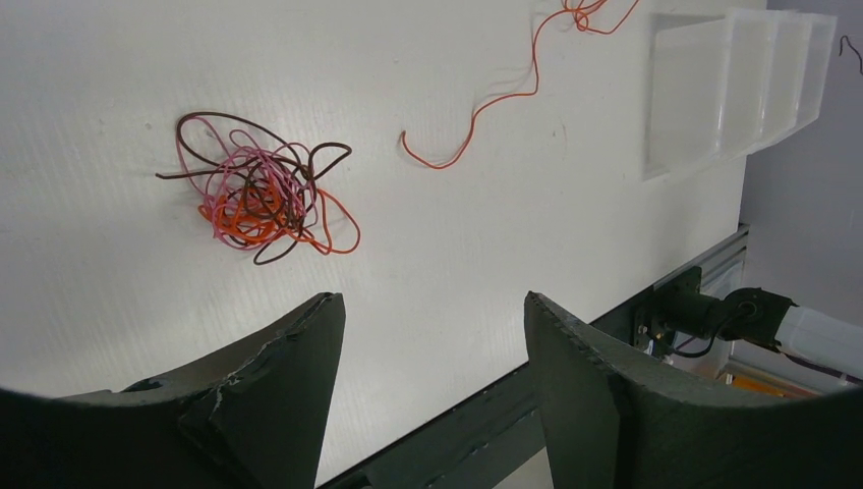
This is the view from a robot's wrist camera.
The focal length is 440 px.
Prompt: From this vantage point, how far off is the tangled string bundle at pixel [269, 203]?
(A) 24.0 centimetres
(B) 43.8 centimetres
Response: A

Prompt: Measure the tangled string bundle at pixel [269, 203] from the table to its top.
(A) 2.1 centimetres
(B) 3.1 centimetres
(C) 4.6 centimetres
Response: C

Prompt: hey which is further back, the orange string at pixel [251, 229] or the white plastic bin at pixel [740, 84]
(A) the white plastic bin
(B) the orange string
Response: A

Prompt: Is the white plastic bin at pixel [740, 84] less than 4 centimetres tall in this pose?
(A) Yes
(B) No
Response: B

